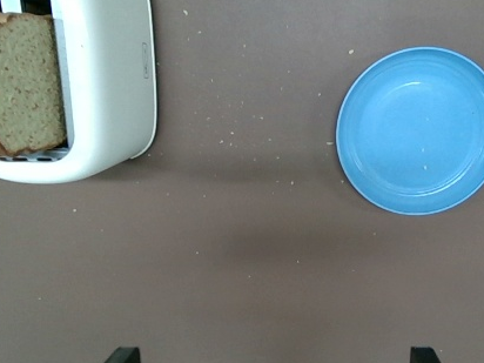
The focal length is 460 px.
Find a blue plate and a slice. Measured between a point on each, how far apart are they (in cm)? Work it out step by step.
Blue plate: pixel (421, 132), depth ≈ 55.0 cm
Slice: pixel (5, 56), depth ≈ 33.6 cm
Gap in the image plane ≈ 36.4 cm
Depth gap = 55.0 - 33.6 = 21.4 cm
Distance = √(gap in the image plane² + depth gap²) = √(36.4² + 21.4²) = 42.2 cm
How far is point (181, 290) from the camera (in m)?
0.614
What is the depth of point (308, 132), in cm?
55.8
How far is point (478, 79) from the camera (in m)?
0.523
